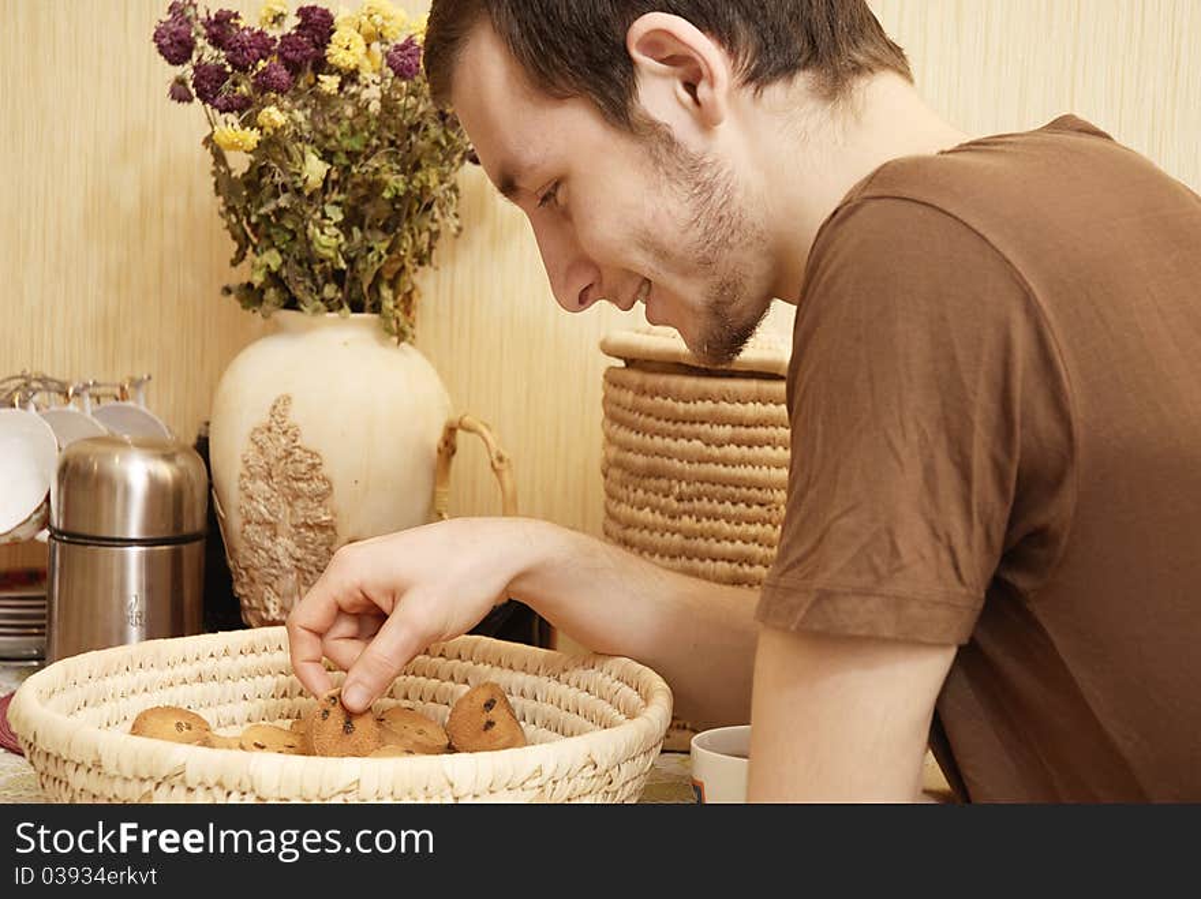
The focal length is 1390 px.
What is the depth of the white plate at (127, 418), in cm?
158.0
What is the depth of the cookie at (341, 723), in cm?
89.2
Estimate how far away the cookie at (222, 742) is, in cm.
86.9
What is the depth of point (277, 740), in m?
0.909
